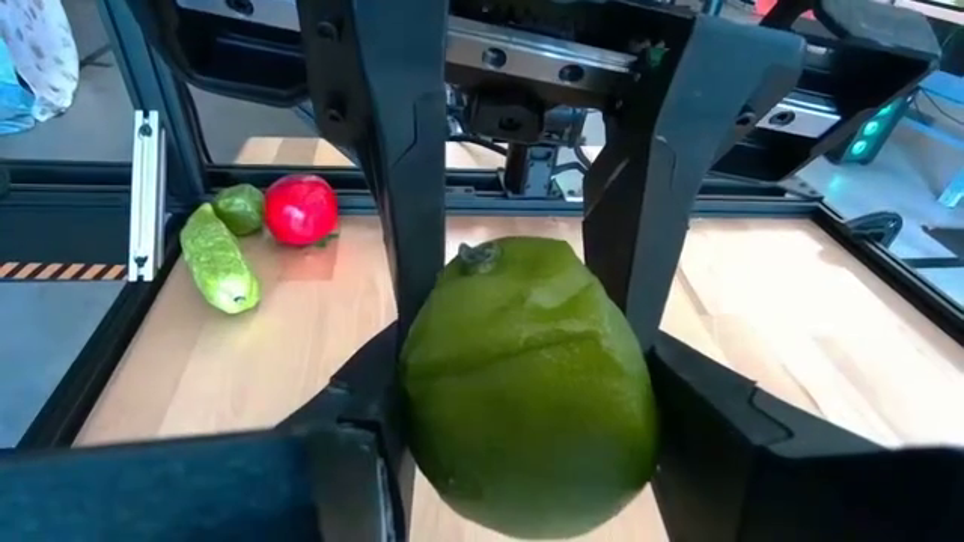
[request] how far is the lime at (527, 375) from the camera along each axis (x right, y down, z forward)? give three numbers in cm.
[reply] (0.7, 1.5, 7.3)
